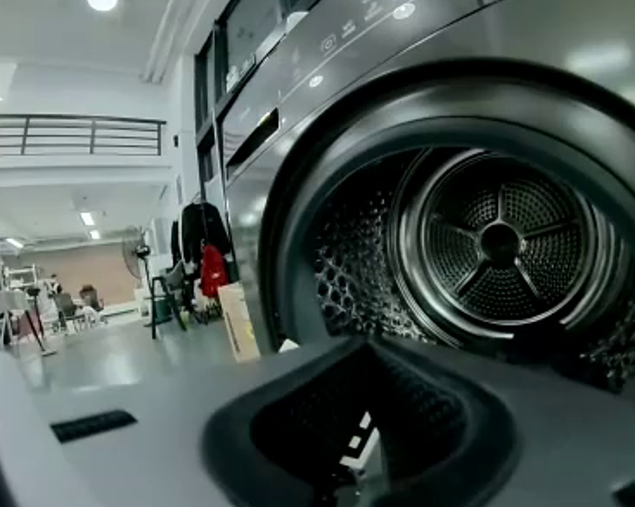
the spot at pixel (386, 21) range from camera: 6.0 inches
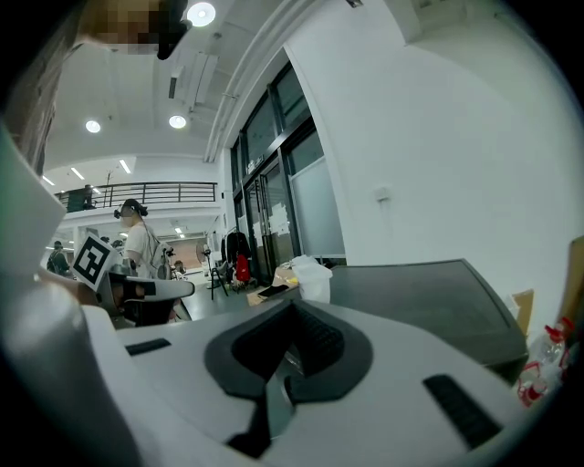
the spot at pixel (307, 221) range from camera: 73.2 inches
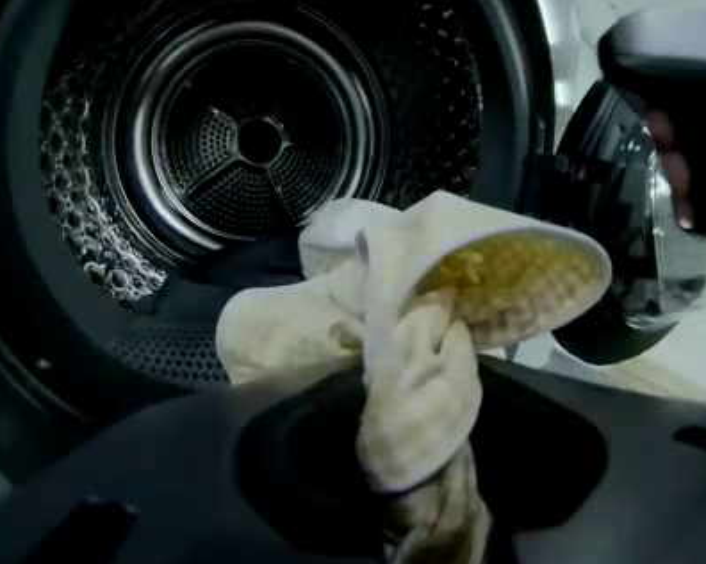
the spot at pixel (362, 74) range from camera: 18.8 inches
